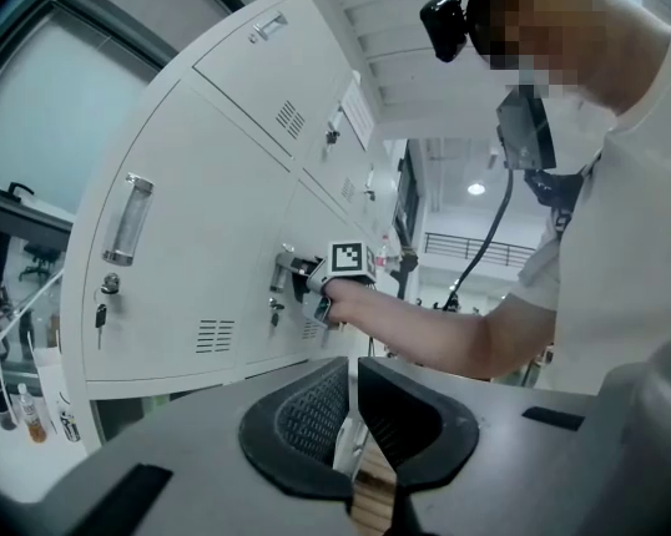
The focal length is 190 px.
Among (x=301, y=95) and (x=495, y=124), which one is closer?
(x=301, y=95)

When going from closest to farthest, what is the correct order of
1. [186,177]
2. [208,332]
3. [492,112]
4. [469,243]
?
[186,177], [208,332], [492,112], [469,243]

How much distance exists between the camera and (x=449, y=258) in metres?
5.34

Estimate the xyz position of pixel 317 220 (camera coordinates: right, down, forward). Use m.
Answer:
(-0.048, -0.125, 0.482)

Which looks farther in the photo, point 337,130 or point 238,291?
point 337,130

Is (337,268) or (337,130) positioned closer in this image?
(337,268)

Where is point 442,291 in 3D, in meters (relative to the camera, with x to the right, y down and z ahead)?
(3.356, 0.741, 5.410)

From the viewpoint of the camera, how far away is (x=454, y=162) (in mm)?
3973

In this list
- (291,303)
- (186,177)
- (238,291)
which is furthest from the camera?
(291,303)

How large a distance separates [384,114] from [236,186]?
1.80 meters

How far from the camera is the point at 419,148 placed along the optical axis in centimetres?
373.9

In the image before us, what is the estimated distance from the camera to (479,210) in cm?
505.4

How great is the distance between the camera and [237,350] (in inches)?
13.36

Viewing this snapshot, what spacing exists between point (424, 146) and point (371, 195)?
4.57m

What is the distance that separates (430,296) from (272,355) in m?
6.10

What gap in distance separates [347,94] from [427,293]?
19.963 ft

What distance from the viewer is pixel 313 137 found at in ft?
1.34

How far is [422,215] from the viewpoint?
17.496 ft

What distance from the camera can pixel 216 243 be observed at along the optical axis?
0.911 ft

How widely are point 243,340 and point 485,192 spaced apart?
21.345 ft

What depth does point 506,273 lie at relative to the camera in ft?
14.34

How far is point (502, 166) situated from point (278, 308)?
18.788 ft

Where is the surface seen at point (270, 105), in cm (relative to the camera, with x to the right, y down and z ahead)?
(-13.1, -31.2, 28.8)
